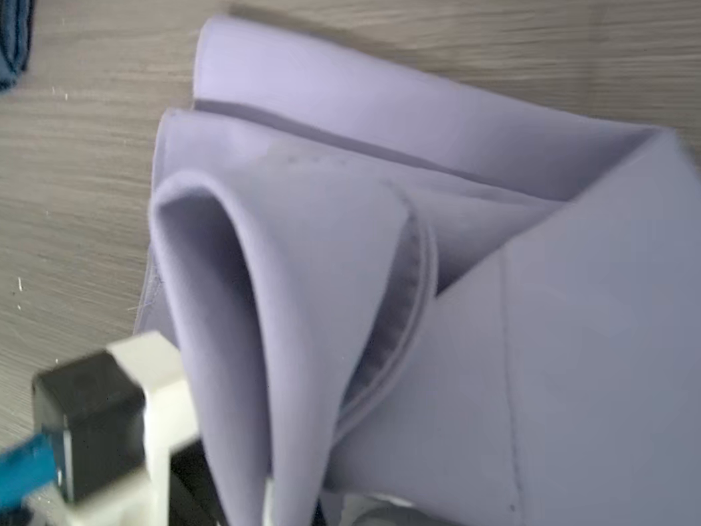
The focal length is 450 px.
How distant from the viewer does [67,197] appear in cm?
31.2

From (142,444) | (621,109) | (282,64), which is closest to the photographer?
(142,444)

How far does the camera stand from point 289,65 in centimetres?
23.2

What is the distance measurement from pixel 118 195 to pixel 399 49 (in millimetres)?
207

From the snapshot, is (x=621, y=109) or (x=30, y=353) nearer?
(x=621, y=109)

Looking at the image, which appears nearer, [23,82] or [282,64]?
[282,64]

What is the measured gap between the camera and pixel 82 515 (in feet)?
0.433

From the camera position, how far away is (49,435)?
0.418 feet

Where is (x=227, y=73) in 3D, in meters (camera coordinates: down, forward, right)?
(-0.100, 0.242, -0.070)

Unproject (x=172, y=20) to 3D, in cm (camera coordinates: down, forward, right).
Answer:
(-14.6, 27.0, -11.6)

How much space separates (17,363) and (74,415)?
0.297 metres

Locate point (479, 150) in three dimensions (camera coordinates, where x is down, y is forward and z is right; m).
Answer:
(-0.049, 0.215, 0.058)

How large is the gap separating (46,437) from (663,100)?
10.14 inches

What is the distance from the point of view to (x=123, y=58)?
285mm

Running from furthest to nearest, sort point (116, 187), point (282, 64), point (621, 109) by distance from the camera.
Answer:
point (116, 187), point (282, 64), point (621, 109)

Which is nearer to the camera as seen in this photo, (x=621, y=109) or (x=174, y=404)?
(x=174, y=404)

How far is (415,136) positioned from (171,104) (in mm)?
161

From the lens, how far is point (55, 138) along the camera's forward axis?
0.311m

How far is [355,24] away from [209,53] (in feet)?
0.272

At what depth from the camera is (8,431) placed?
0.352 m

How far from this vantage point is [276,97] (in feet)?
0.778

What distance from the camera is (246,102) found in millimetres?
243

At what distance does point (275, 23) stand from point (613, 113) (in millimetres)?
173
